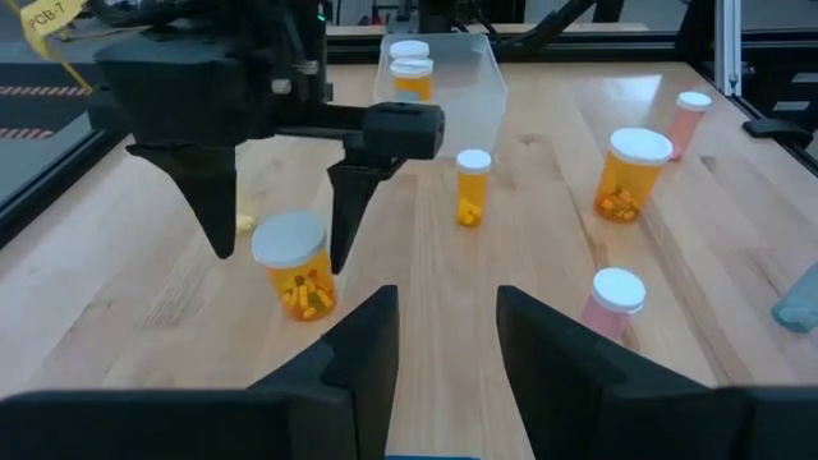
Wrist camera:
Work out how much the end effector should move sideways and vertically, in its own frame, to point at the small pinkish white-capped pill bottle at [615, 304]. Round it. Right: 0.09 m, down: 0.05 m.
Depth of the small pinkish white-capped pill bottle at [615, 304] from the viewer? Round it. 0.21 m.
